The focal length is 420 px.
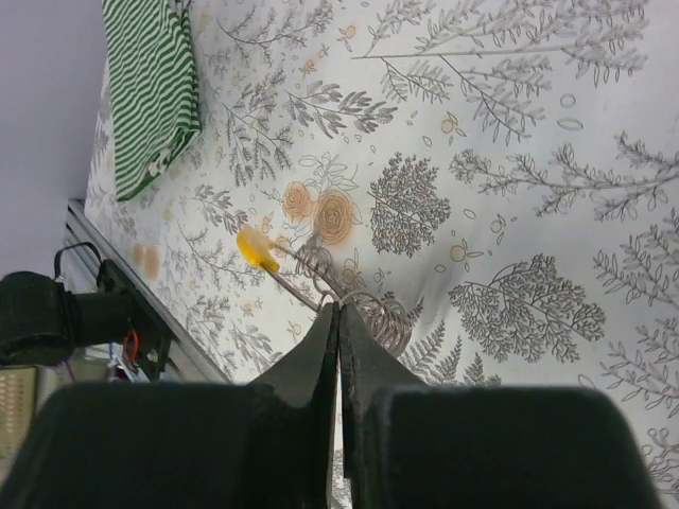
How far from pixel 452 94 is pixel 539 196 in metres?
0.08

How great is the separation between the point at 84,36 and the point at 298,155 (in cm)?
51.8

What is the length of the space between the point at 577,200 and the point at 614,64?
0.06 meters

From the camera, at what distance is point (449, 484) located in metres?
0.03

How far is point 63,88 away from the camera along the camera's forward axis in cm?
61.7

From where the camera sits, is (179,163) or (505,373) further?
(179,163)

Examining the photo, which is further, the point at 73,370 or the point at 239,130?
the point at 73,370

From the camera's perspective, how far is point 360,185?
10.90 inches

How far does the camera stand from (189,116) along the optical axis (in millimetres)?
393

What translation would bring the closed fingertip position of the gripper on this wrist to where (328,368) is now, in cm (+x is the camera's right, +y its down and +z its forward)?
(-0.3, 0.5, -6.0)

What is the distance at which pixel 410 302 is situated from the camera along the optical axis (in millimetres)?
252

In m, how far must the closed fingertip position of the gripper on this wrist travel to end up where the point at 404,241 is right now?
0.12

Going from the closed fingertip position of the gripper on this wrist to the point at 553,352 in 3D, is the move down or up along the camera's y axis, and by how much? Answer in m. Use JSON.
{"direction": "down", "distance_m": 0.026}

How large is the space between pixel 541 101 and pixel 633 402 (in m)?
0.14

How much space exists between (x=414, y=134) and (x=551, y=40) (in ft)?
0.27

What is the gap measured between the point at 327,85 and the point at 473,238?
0.16 metres

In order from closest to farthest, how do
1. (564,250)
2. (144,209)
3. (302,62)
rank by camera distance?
(564,250), (302,62), (144,209)

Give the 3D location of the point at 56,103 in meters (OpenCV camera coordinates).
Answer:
(-0.432, -0.235, 0.619)

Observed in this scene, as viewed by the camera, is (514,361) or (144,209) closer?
(514,361)

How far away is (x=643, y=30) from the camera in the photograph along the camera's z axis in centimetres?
17.4

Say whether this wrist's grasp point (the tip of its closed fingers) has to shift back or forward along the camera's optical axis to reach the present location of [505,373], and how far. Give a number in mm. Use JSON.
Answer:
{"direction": "forward", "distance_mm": 64}

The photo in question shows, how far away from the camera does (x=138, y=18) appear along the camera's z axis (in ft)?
1.58

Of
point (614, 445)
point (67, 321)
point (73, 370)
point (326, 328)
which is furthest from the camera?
point (73, 370)

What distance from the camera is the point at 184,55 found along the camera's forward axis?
1.351 feet

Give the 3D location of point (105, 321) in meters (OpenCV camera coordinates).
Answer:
(-0.270, 0.071, 0.468)

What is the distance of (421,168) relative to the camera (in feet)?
0.81

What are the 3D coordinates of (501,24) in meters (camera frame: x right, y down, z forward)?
(0.082, -0.122, 0.214)
